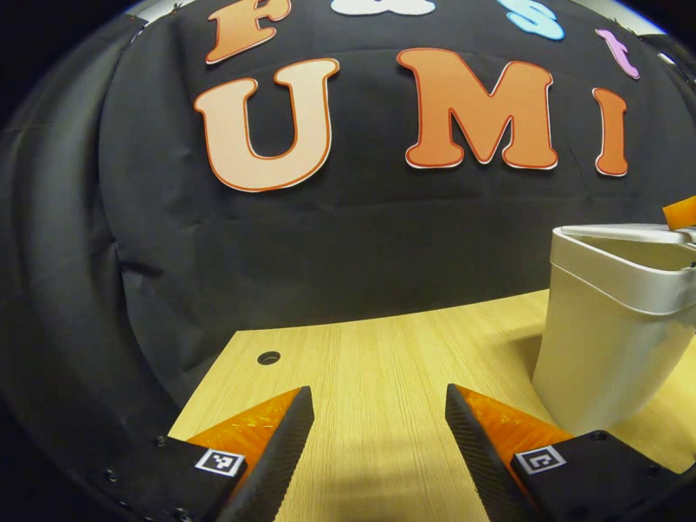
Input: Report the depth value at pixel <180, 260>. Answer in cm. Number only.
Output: 52.2
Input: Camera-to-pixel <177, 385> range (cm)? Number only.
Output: 53.6
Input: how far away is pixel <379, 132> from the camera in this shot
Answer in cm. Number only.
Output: 47.4
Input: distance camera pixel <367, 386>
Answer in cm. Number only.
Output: 38.0
